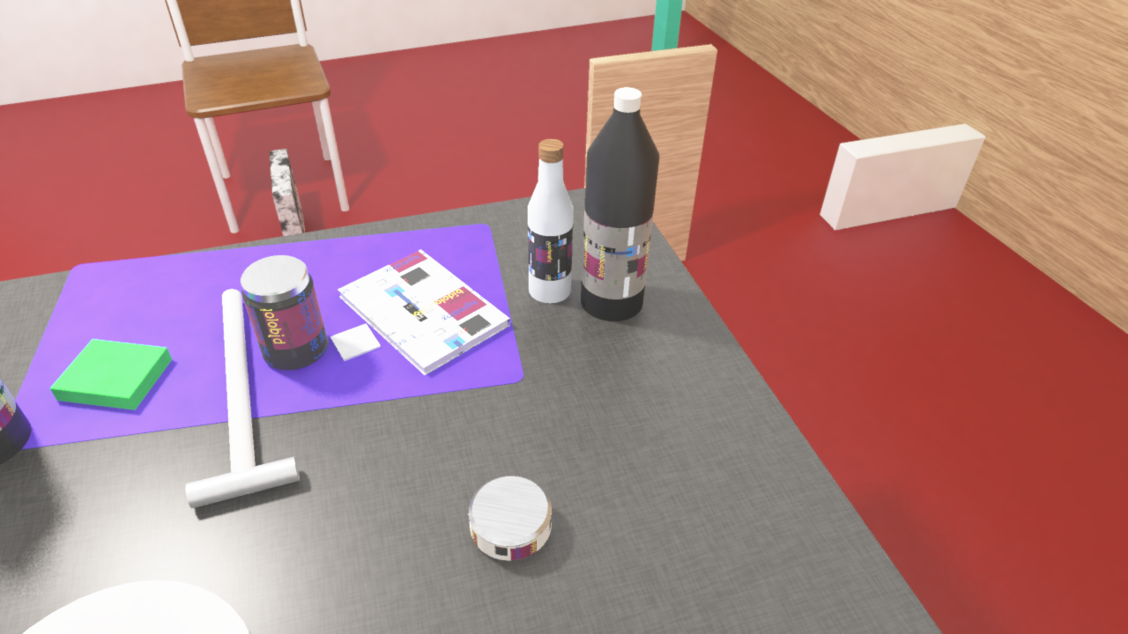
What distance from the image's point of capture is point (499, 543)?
2.515ft

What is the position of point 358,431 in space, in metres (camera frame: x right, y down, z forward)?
(-0.241, 0.134, 0.911)

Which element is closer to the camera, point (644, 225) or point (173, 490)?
point (173, 490)

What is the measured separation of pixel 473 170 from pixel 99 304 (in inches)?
81.04

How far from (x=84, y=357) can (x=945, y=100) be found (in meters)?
2.837

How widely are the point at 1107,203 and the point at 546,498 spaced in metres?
2.329

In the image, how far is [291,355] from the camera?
3.140 feet

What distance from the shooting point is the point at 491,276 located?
1.129 meters

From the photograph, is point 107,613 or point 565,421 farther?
point 565,421

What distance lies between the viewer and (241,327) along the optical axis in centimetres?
100.9

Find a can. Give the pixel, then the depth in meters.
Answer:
[510, 518], 0.785 meters

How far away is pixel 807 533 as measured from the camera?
81.9cm

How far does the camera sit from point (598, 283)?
102.5cm

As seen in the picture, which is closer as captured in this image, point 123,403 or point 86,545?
point 86,545

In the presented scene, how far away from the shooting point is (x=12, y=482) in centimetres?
84.9

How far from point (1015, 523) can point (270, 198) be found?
2552 millimetres

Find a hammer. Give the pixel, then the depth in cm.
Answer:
(239, 424), 88.0 cm

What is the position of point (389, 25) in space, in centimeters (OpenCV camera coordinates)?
(-84.8, -141.1, 377.2)

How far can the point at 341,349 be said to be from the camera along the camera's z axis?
3.301 ft
